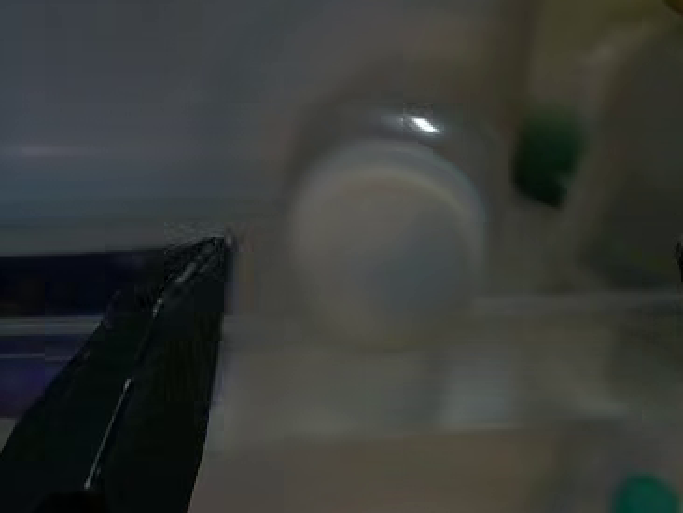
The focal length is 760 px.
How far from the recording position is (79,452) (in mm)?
71

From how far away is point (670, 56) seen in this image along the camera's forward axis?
0.497 feet

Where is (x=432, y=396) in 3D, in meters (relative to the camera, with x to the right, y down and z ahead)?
(0.023, 0.035, 0.194)

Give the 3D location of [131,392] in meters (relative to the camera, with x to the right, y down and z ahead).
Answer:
(-0.020, 0.013, 0.077)

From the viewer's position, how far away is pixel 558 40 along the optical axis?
23.0 cm

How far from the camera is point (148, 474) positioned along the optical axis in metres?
0.079

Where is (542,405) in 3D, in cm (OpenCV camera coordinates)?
(5.3, 3.9, 20.1)

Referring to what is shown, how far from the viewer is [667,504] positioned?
0.326 m

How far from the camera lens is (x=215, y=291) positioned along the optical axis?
0.341 feet

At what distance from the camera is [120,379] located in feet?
0.256

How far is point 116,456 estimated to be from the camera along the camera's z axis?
7.2cm

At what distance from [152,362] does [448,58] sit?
0.189m

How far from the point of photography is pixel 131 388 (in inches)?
3.04
